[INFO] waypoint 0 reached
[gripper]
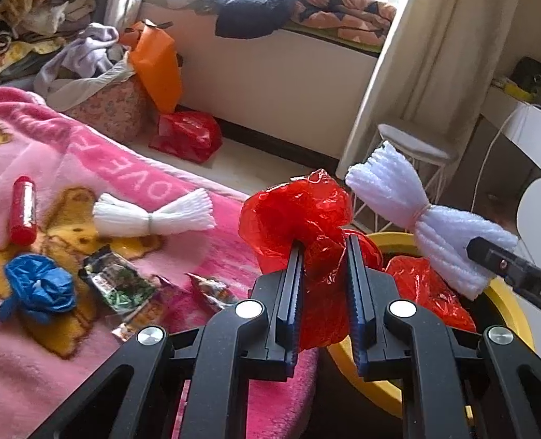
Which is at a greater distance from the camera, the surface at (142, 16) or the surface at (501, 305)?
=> The surface at (142, 16).
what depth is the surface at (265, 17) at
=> 4.1ft.
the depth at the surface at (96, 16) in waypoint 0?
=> 4.4ft.
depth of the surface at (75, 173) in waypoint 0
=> 1.2ft.
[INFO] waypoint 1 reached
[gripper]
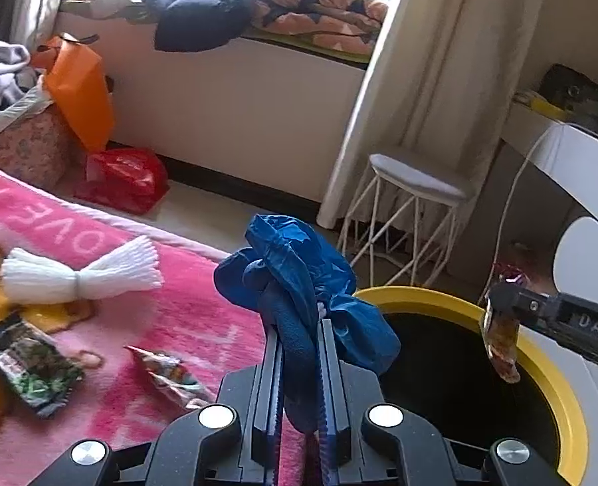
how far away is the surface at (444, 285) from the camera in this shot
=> 4.9ft.
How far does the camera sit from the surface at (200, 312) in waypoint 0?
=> 0.9ft.
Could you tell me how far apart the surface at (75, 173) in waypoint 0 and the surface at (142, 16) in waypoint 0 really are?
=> 5.4ft.
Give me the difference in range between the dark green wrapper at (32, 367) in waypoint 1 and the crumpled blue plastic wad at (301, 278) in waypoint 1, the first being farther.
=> 0.3ft.
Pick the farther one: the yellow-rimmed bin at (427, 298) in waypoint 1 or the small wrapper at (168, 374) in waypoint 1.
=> The yellow-rimmed bin.
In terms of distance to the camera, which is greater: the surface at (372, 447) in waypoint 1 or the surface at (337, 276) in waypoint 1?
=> The surface at (337, 276) in waypoint 1.
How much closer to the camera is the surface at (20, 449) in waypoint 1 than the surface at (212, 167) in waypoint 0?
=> 4.2ft.
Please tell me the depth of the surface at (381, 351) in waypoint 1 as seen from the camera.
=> 0.4ft.
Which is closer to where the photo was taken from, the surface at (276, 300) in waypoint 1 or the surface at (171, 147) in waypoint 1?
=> The surface at (276, 300) in waypoint 1.
